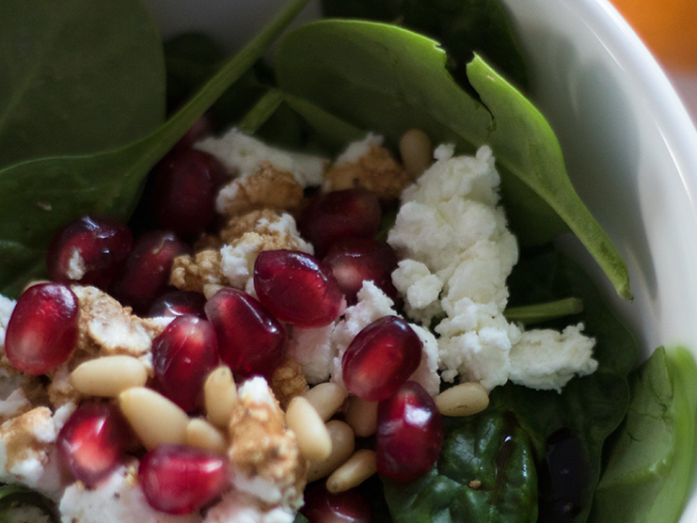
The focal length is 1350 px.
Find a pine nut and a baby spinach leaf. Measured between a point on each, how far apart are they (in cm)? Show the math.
Pine nut: at (108, 375), depth ≈ 14.9 cm
Baby spinach leaf: at (446, 111), depth ≈ 16.1 cm
Gap across the image ≈ 4.9 cm
Depth gap = 16.1 − 14.9 = 1.2 cm
Total distance = √(gap across the image² + depth gap²) = √(4.9² + 1.2²) = 5.0 cm
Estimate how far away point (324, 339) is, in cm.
15.8
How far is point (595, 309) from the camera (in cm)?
16.2
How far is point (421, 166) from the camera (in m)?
0.17
